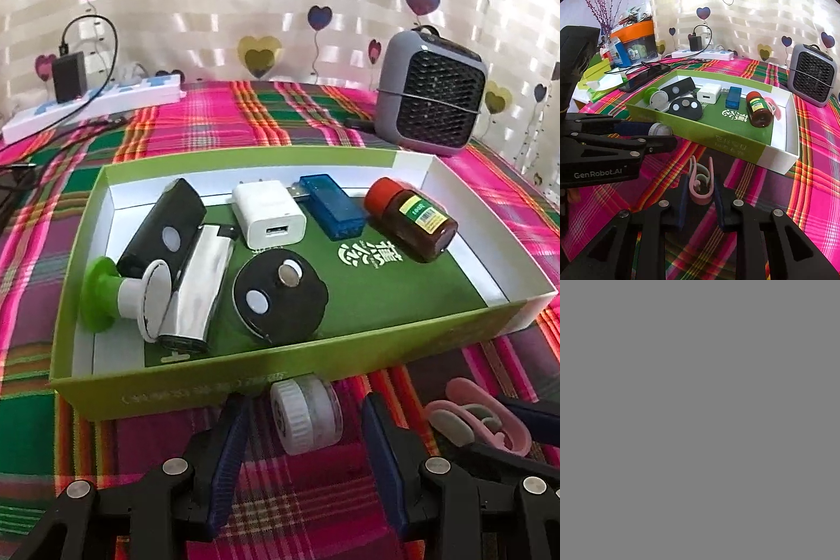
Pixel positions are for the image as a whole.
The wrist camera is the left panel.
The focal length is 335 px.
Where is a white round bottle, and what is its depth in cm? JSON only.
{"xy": [306, 416], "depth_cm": 10.7}
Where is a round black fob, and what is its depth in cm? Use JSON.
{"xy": [279, 294], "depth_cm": 13.7}
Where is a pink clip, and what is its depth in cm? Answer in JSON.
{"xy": [477, 422], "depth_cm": 11.6}
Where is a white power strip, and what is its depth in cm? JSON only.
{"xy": [91, 104], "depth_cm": 28.8}
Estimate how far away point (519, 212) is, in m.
0.276
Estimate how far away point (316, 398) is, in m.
0.111
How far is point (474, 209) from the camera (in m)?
0.201
